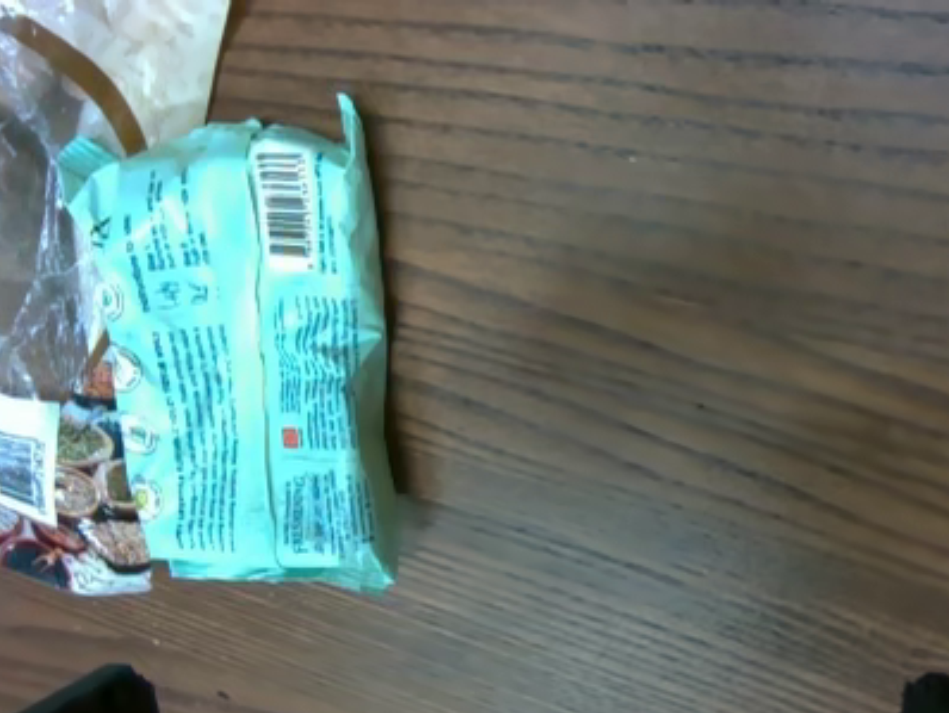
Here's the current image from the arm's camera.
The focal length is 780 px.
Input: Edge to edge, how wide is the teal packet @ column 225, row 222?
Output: My estimate is 7.0 cm.
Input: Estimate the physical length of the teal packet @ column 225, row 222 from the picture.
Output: About 11.6 cm.
